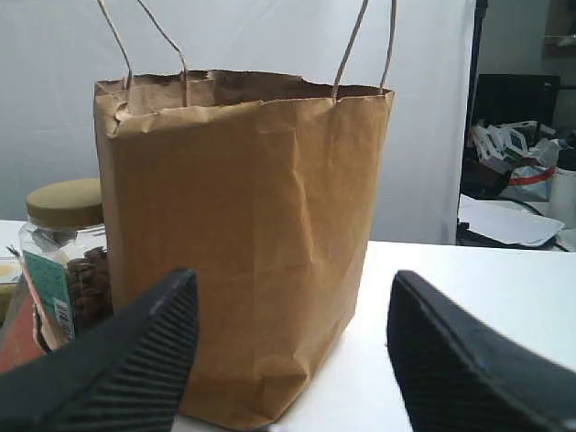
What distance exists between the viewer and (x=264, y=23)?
2.817ft

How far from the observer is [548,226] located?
42.65 inches

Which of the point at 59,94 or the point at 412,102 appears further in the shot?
the point at 59,94

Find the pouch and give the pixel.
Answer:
(14, 331)

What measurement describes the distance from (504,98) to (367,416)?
11.449ft

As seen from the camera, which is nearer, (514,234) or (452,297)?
(452,297)

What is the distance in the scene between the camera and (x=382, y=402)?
39.7 cm

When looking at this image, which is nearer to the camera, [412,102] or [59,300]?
[59,300]

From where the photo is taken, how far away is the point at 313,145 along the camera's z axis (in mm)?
279

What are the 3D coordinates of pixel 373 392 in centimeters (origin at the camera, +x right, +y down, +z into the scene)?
(7.5, 15.5, 40.8)

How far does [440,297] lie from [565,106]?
3955 mm

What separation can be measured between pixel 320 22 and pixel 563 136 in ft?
10.87

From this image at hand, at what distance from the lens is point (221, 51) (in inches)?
35.02

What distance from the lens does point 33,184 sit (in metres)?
1.05

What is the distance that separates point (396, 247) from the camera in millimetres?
684

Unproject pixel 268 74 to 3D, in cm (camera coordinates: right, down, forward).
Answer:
(-2.0, -14.4, 45.4)

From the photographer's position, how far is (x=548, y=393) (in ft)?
0.21

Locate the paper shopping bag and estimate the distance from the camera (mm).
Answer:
[244, 235], 297 mm

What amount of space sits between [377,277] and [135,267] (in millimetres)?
366
